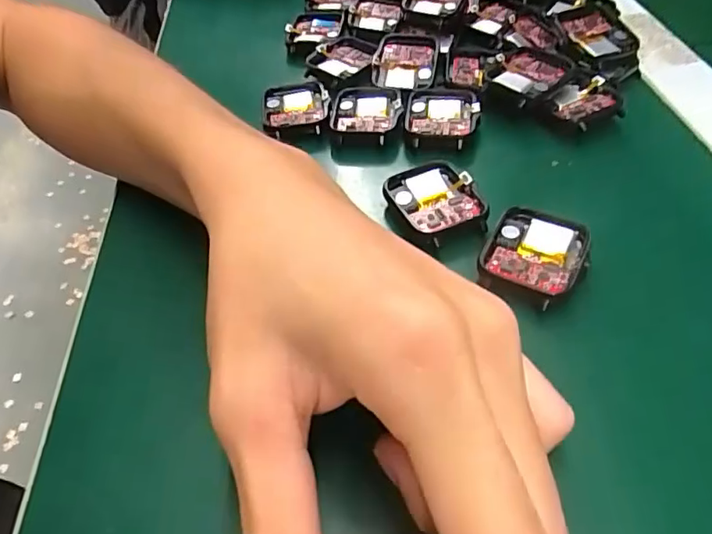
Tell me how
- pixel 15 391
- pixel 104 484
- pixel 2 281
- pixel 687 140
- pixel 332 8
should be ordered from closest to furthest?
pixel 104 484 < pixel 687 140 < pixel 332 8 < pixel 15 391 < pixel 2 281

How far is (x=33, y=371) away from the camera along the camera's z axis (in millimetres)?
1077

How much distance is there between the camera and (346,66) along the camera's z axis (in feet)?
1.061

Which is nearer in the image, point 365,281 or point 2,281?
point 365,281

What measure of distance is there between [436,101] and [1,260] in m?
1.374

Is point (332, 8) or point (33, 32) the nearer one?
point (33, 32)

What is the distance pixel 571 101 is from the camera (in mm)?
283

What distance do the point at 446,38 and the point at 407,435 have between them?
0.940ft

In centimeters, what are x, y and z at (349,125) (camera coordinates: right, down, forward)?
(-0.4, -7.6, 28.3)

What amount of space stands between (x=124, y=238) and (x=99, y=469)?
0.384 ft

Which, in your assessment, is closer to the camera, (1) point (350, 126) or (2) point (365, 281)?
(2) point (365, 281)

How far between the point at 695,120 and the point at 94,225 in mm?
1362

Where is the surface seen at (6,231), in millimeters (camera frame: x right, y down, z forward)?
(-913, -95, 1354)

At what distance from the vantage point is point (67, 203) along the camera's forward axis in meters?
1.416

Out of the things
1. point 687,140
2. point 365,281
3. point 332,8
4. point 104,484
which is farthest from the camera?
point 332,8

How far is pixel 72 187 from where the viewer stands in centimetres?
145.0

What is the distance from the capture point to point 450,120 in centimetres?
27.8

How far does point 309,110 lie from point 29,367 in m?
1.064

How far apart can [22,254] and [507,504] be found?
1.484m

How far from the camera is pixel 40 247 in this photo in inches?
51.74

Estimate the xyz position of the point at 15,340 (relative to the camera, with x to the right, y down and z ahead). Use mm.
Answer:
(-735, 157, 1125)

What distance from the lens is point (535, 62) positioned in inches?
11.51

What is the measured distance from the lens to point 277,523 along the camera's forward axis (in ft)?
0.418
